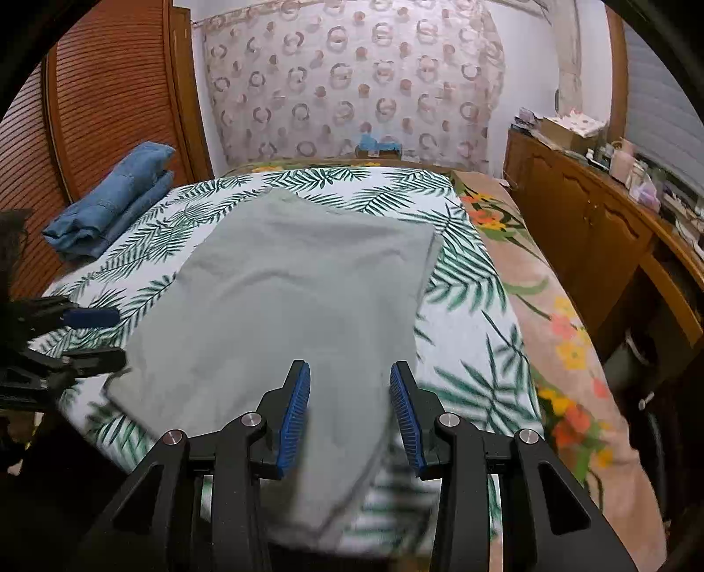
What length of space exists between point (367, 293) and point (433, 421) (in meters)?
0.124

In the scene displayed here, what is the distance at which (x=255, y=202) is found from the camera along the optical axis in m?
0.323

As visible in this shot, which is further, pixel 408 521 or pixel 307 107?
pixel 307 107

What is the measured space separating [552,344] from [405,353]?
47.2 cm

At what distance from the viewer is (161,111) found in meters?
0.838

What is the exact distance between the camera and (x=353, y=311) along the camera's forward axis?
0.183 m

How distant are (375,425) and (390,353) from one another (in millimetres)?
44

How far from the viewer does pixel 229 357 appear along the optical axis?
6.18 inches

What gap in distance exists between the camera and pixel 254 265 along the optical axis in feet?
0.748

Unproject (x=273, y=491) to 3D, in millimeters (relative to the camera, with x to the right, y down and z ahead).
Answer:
(-33, 81, 101)

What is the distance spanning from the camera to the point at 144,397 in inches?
5.26

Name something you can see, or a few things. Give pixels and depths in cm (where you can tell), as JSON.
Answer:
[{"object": "wooden sideboard", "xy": [594, 220]}, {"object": "patterned headboard", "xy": [352, 83], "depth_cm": 162.2}, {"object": "floral sheet", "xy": [550, 316], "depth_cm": 49.9}]

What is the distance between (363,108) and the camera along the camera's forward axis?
175.9cm

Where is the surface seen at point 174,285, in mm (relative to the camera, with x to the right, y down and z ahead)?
(-151, -17, 213)

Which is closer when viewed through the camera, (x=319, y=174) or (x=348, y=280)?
(x=348, y=280)

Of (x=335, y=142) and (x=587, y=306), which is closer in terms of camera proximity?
(x=587, y=306)

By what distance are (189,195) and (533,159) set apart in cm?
198.3

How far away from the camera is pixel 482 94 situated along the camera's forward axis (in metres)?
1.513
